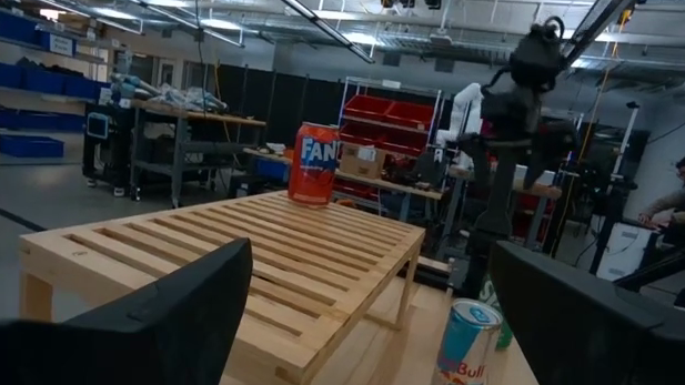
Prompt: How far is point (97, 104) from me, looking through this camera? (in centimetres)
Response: 360.8

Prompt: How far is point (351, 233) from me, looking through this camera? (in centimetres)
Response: 45.5

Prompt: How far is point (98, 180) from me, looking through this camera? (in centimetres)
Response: 391.7

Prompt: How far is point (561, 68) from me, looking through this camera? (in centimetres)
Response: 54.8

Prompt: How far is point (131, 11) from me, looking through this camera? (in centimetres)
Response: 497.9

